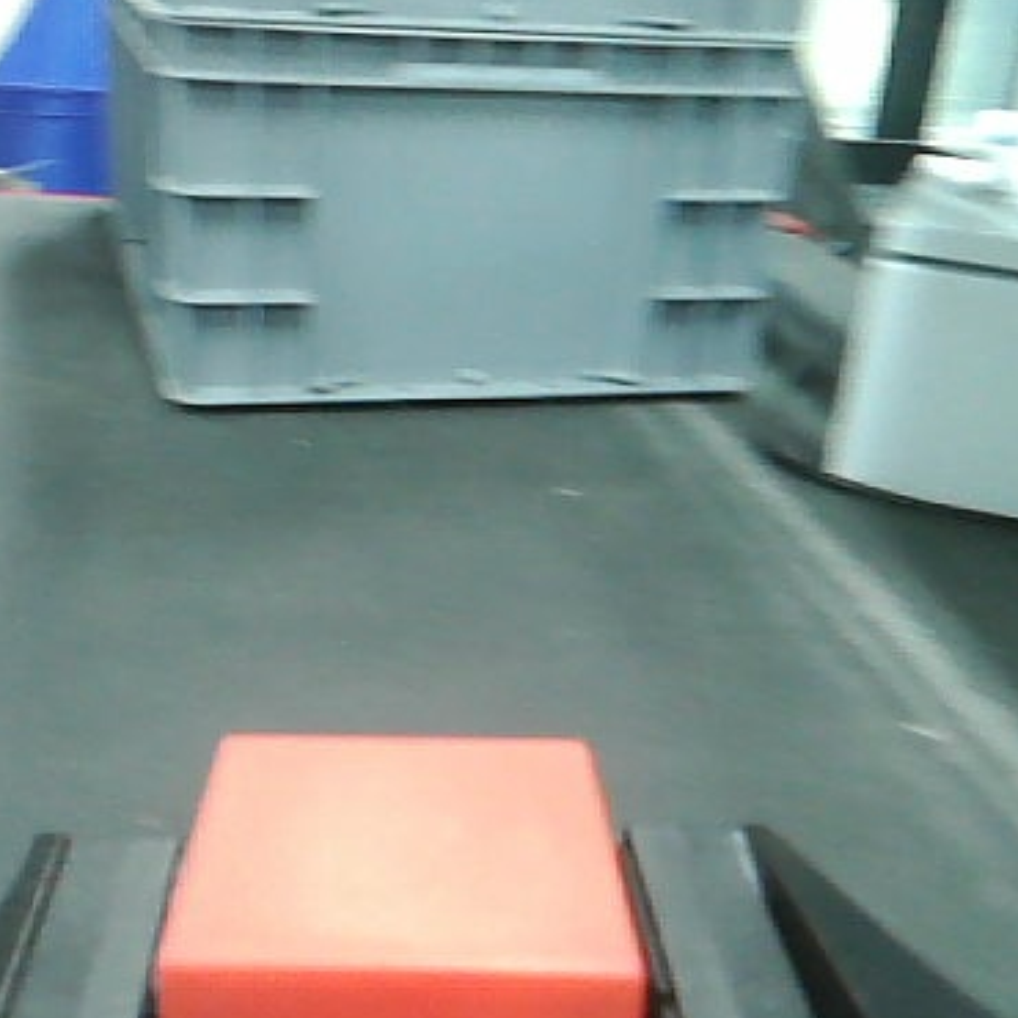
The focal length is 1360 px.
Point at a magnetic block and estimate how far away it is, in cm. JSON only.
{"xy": [405, 980], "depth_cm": 9.1}
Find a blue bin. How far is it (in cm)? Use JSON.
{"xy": [34, 116], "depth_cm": 167.4}
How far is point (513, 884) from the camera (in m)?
0.100
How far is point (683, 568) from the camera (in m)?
0.742
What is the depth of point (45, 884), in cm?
10.1
